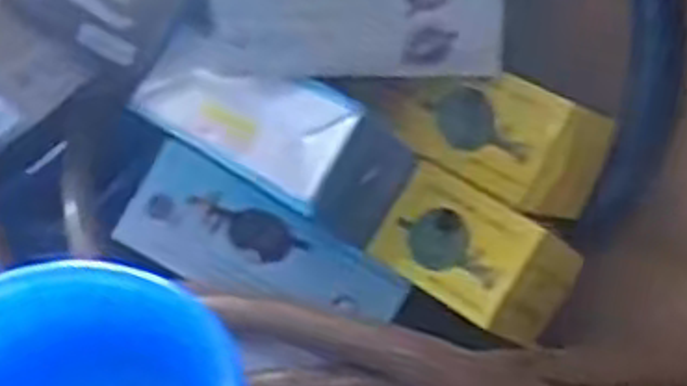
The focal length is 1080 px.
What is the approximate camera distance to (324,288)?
685mm

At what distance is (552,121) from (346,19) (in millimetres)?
138

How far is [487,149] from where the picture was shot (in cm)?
68.0

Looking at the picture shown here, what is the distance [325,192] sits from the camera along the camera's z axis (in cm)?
64.1

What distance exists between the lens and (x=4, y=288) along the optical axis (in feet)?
1.693

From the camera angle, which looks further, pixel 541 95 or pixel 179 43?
pixel 179 43

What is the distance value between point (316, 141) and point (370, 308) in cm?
11.2

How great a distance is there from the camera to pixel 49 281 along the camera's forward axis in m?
0.526

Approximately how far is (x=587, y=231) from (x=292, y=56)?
21.9 cm

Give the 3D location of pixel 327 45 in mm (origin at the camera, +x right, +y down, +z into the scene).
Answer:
(-9, -89, 657)

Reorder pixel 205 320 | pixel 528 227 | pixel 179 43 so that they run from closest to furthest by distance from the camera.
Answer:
pixel 205 320
pixel 528 227
pixel 179 43

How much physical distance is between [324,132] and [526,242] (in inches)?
5.37

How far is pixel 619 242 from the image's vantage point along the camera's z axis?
2.268ft

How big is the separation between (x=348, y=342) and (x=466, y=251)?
0.096 metres

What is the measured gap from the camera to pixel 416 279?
663 mm

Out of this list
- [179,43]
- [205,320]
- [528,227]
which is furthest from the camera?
[179,43]

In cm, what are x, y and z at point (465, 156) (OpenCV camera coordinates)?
(7.8, -2.3, 68.8)

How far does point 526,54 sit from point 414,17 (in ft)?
0.579

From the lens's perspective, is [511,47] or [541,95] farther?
[511,47]

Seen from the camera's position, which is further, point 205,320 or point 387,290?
point 387,290

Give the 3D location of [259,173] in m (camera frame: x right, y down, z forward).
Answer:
(-0.051, -0.012, 0.667)

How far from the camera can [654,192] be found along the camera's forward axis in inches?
26.92

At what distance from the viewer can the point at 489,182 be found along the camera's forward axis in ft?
2.199
